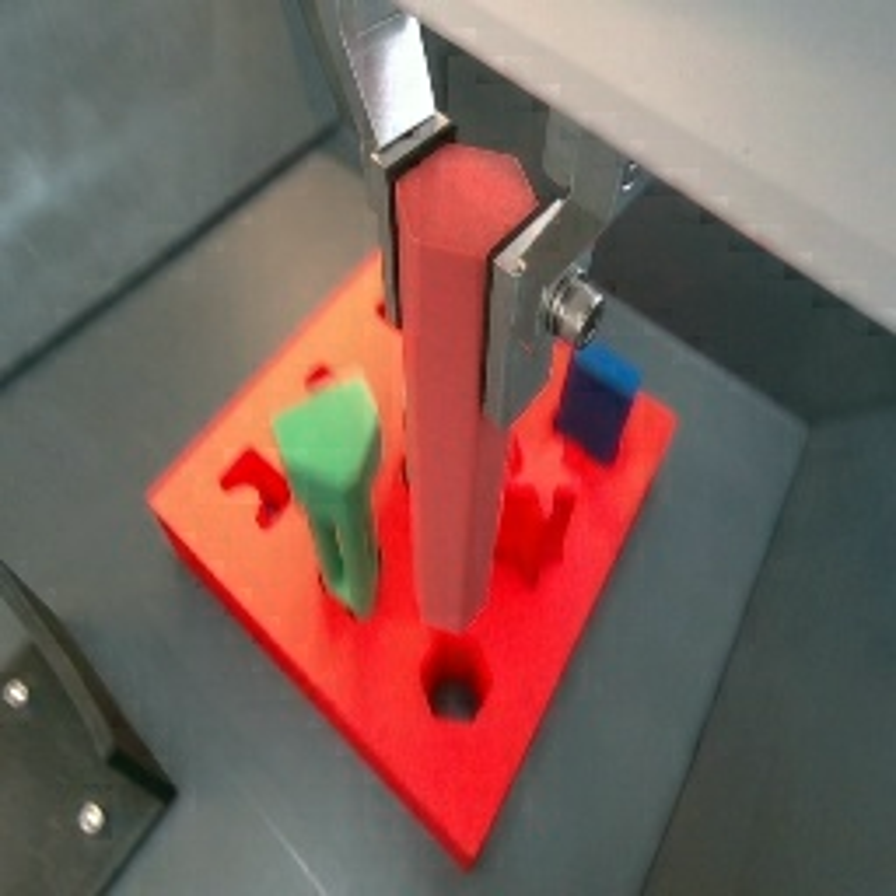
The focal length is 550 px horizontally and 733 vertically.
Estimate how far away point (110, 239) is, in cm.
45.2
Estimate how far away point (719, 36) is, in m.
0.062
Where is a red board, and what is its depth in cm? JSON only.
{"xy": [225, 509], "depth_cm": 31.0}
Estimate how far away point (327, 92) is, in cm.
56.8
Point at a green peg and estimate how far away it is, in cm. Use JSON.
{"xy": [330, 446], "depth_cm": 20.6}
